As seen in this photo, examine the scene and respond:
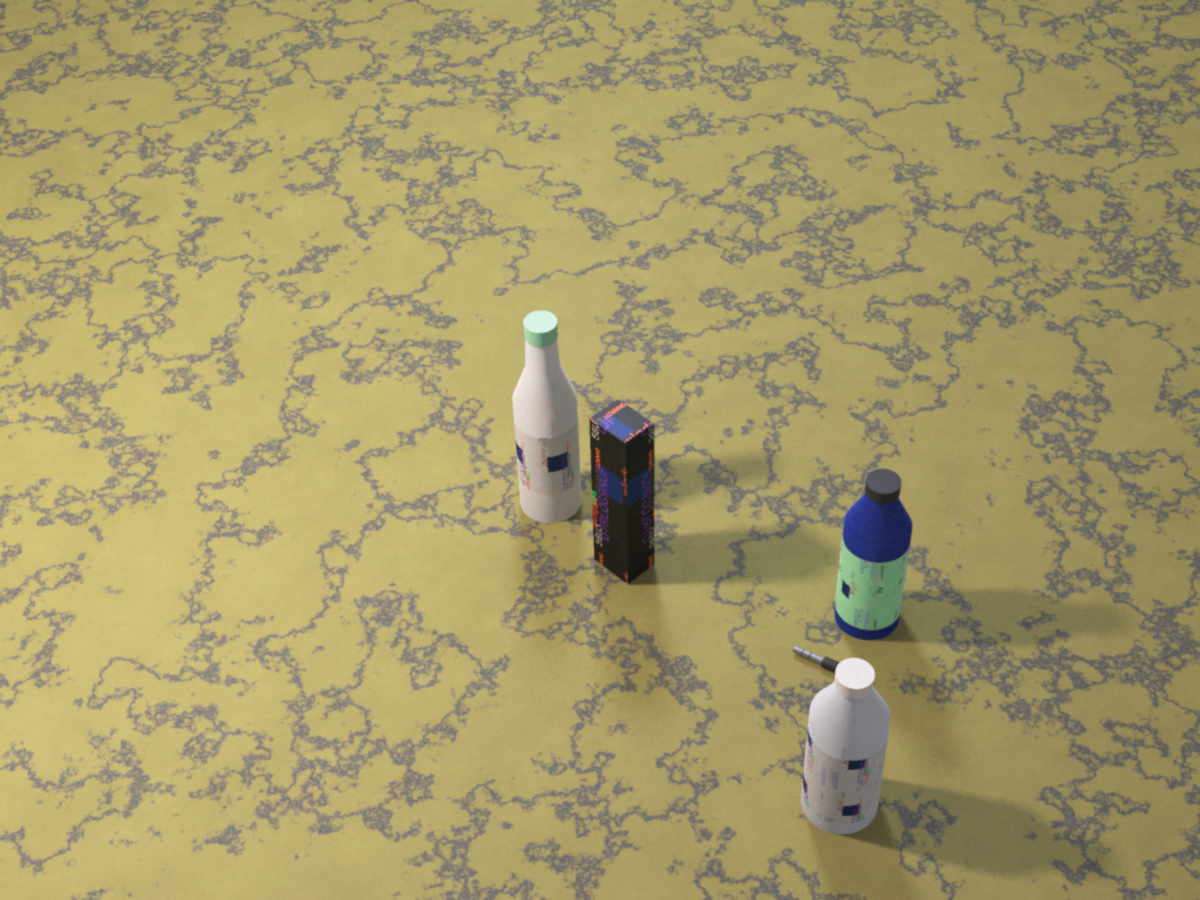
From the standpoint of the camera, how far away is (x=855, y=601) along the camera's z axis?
5.298ft

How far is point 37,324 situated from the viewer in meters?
1.985

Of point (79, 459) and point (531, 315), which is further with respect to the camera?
point (79, 459)

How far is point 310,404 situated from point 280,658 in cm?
33.7

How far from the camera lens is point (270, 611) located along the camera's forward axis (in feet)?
5.529

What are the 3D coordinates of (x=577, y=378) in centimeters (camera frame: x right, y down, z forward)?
(-2.4, -7.5, 190.4)

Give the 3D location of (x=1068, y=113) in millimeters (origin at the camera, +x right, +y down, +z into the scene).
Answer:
(576, -414, 2228)

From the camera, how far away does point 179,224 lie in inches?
82.98

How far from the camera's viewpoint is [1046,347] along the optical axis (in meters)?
1.923

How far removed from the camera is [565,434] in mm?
1682

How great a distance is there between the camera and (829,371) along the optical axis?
190.3cm

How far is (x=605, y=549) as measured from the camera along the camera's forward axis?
1695mm

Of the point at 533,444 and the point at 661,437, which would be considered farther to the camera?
the point at 661,437

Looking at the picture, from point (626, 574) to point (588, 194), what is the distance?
60.8 centimetres

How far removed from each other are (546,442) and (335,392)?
0.318m

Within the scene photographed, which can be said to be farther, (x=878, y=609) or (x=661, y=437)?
(x=661, y=437)

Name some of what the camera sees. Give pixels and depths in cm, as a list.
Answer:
- box [622,490]: 161.4 cm

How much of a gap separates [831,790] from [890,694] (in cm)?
16.8
